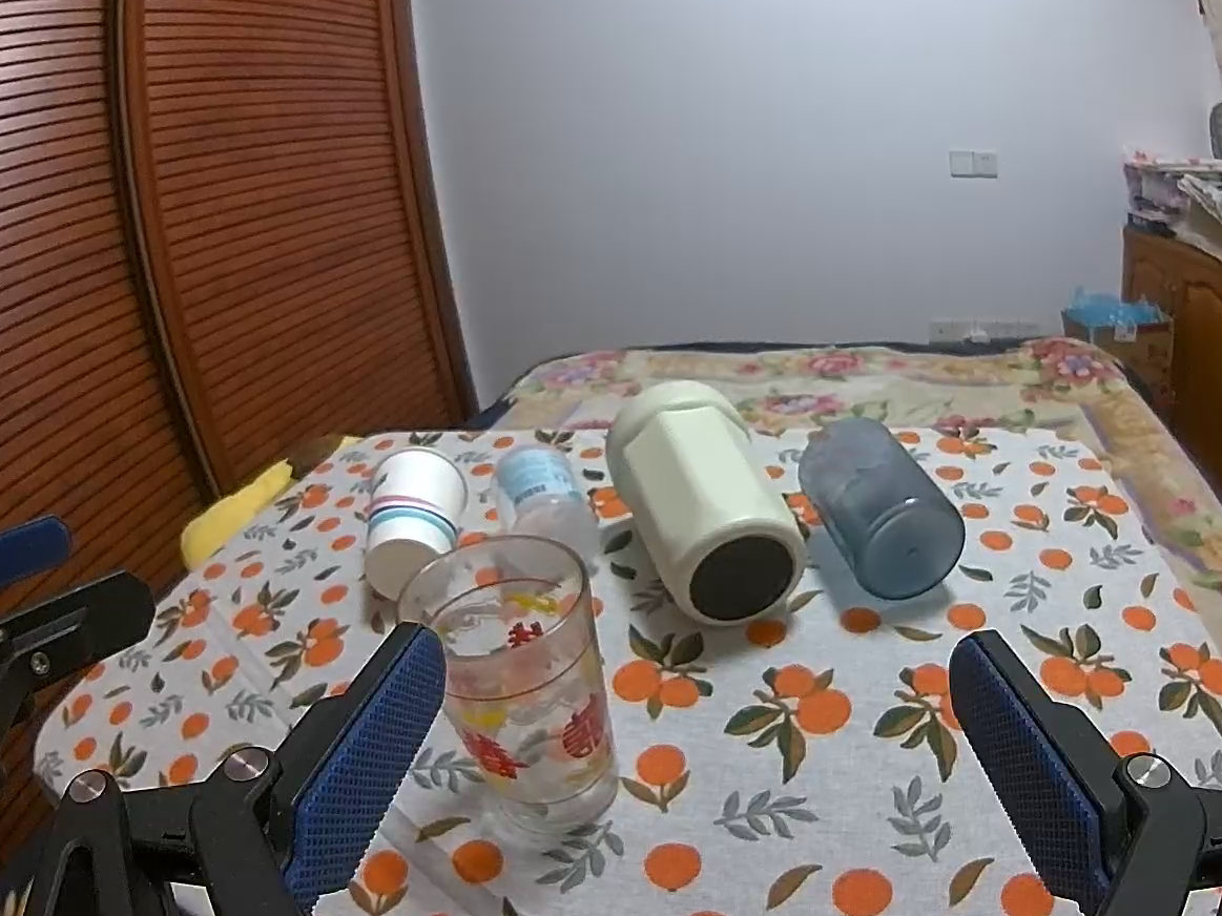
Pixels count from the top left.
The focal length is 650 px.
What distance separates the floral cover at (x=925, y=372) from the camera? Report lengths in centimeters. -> The depth is 134.7 centimeters.
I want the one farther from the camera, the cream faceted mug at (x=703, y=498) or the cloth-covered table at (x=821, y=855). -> Looks like the cream faceted mug.
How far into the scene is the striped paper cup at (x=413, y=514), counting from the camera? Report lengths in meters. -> It's about 0.351 meters away.
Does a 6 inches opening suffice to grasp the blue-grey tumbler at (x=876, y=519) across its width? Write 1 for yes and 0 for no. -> 1
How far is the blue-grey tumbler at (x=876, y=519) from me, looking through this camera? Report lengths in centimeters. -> 31.1 centimeters or so.
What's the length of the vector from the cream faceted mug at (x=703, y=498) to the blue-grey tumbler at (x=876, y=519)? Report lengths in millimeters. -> Somewhere around 87 millimeters.
